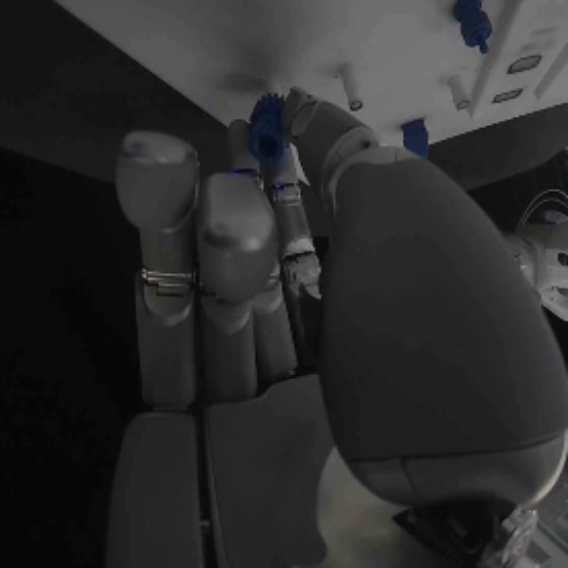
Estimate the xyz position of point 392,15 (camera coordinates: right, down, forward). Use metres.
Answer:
(0.042, -0.088, 0.084)

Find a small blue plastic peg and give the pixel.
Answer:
(270, 120)

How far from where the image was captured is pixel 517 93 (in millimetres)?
129

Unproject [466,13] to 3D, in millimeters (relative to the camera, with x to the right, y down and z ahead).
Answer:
(73, -89, 73)

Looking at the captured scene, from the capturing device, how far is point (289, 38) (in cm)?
9.3

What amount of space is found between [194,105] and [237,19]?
55mm

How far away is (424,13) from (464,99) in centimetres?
6.5

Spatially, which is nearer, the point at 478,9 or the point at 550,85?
the point at 478,9

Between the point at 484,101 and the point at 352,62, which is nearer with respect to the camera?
the point at 352,62

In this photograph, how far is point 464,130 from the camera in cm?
20.2

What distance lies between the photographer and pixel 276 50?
99mm

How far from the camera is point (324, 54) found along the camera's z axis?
0.104 meters

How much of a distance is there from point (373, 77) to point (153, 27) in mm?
109

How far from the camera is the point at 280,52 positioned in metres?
0.100

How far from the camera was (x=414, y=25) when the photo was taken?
0.293 ft

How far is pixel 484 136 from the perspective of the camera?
0.228m

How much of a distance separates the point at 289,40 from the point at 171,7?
48mm

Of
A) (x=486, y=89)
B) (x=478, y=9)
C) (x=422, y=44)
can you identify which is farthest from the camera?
(x=486, y=89)
